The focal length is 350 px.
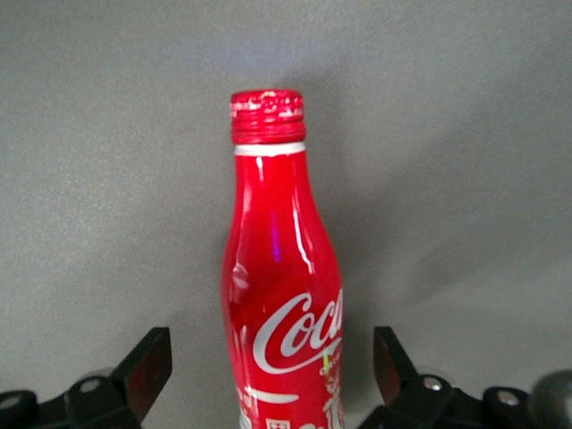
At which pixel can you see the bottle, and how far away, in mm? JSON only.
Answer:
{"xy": [281, 286], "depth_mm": 119}

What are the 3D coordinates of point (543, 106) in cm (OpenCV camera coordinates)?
(11.1, -4.7, 14.9)

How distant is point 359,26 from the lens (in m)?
0.140

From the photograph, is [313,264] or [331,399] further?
[331,399]

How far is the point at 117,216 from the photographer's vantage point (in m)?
0.164

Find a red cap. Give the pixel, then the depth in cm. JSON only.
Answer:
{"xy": [266, 116], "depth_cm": 11.3}

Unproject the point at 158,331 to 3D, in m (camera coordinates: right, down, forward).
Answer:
(-0.052, 0.046, 0.135)

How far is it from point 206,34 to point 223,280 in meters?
0.100

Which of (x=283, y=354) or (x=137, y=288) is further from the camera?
(x=137, y=288)

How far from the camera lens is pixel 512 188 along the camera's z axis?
6.27 inches

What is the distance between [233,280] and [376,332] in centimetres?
5.9

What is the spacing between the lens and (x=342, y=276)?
17.3cm

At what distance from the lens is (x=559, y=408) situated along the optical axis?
0.533 ft

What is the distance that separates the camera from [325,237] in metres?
0.133

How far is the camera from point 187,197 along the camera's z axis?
0.528 ft

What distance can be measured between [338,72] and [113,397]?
0.455ft

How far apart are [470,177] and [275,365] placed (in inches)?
4.68

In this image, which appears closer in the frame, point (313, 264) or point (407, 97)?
point (313, 264)

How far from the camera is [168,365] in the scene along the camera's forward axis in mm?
138
